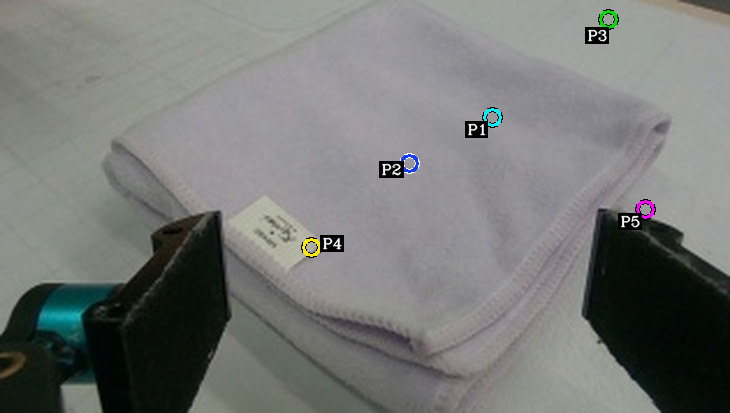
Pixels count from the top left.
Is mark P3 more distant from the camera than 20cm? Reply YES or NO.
YES
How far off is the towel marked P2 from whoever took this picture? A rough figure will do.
21cm
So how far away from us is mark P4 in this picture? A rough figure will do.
17cm
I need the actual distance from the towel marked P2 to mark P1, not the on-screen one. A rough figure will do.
5cm
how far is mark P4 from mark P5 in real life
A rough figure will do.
16cm
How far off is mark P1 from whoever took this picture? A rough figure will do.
23cm
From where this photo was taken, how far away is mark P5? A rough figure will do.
24cm
